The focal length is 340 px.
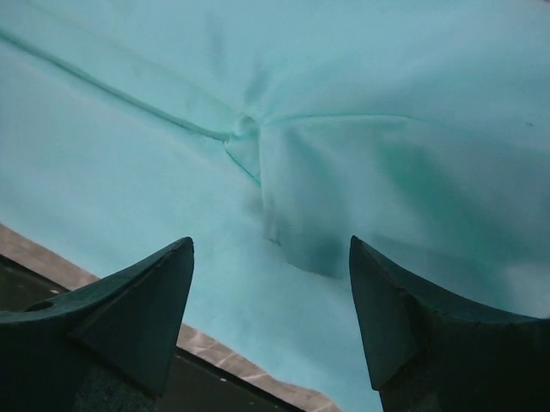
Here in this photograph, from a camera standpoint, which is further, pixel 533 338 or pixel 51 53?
pixel 51 53

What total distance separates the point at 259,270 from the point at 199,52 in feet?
0.406

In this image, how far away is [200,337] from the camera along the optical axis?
0.234m

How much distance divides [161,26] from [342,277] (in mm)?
161

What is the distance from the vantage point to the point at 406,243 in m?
0.158

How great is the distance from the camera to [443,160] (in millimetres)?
143

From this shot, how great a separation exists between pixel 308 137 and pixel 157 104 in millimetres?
88

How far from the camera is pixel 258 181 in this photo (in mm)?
182

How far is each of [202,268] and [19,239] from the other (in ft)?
0.469

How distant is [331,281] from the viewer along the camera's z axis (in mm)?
195

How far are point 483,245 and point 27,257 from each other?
0.294 meters

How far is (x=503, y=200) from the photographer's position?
142mm

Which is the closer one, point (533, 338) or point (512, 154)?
point (533, 338)

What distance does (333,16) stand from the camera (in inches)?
5.80

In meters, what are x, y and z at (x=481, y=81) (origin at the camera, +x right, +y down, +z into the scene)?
(0.086, -0.053, 0.144)

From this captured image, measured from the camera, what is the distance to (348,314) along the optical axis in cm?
20.0

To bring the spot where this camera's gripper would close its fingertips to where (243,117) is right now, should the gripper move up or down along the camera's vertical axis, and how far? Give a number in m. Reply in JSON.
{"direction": "up", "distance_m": 0.063}

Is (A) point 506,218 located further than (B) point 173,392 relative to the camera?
No

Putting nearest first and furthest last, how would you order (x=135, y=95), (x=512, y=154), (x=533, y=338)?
(x=533, y=338)
(x=512, y=154)
(x=135, y=95)

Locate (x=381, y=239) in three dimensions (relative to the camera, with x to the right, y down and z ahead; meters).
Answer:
(0.047, 0.017, 0.160)

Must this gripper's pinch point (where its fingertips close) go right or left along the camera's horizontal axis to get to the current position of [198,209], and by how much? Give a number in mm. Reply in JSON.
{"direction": "left", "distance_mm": 44}

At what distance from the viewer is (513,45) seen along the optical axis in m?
0.137

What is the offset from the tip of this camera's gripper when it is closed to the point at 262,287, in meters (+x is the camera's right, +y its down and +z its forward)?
(-0.007, 0.032, 0.058)

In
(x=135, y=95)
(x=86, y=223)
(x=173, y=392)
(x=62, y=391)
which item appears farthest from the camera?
(x=173, y=392)

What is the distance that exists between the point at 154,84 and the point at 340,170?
108 millimetres

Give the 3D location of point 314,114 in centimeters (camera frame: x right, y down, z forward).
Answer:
(1.5, -4.0, 15.0)

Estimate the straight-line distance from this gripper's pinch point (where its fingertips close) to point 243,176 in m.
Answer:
0.050
